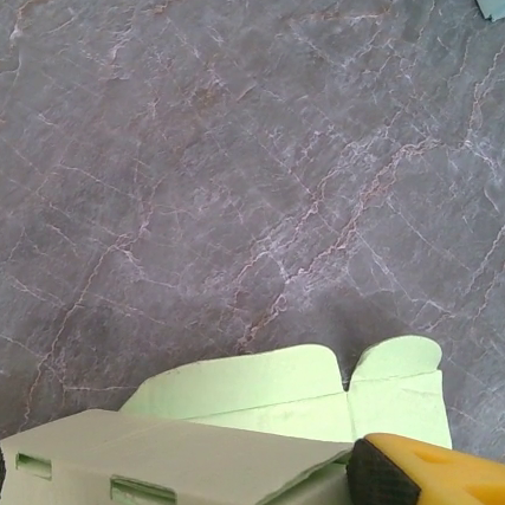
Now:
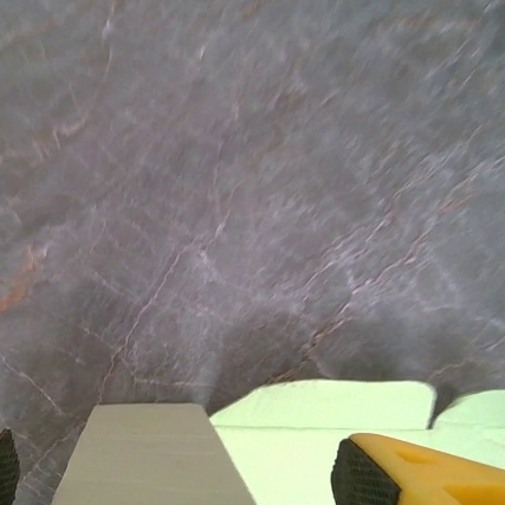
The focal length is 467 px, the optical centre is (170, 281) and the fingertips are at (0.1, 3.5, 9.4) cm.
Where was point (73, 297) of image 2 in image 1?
out of view
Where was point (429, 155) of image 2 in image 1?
[352, 142]
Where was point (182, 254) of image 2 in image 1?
[106, 255]
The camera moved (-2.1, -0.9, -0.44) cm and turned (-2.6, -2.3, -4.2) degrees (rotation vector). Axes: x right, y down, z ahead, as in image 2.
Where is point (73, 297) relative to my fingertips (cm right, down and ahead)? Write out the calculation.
Match in image 1: out of view, so can't triangulate
Depth ≈ 17.5 cm
Right of the camera = (x - centre x) · depth / focal length = (73 - 170) · 17.5 / 467 = -3.6 cm
Down from the camera = (y - centre y) · depth / focal length = (297 - 281) · 17.5 / 467 = 0.6 cm
Offset = (right, down, depth) - fingertips = (-3.6, 0.6, 17.5) - (0.1, 3.5, 9.4) = (-3.7, -2.9, 8.1) cm
Between the fingers? no
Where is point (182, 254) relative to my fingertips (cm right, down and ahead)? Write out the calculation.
Match in image 1: (106, 255)
Lens distortion: small
With the camera's turn undone = (106, 255) rotated by (2.6, 2.3, 4.2) degrees = (128, 230)
Parallax in x = 128 - 182 = -54 px
Pixels from centre = 128 - 170 = -42 px
Depth = (focal length · move right - pixels from centre · move ahead) / parallax = (467 · (-2.1) - (-42) · (-0.44)) / (-54) = (-980.7 - 18.48) / (-54) = -999.18 / (-54) = 18.5 cm
Right of the camera = (x - centre x) · depth / focal length = (182 - 170) · 18.5 / 467 = 0.5 cm
Down from the camera = (y - centre y) · depth / focal length = (254 - 281) · 18.5 / 467 = -1.1 cm
Offset = (right, down, depth) - fingertips = (0.5, -1.1, 18.5) - (0.1, 3.5, 9.4) = (0.4, -4.6, 9.1) cm
Between the fingers? no
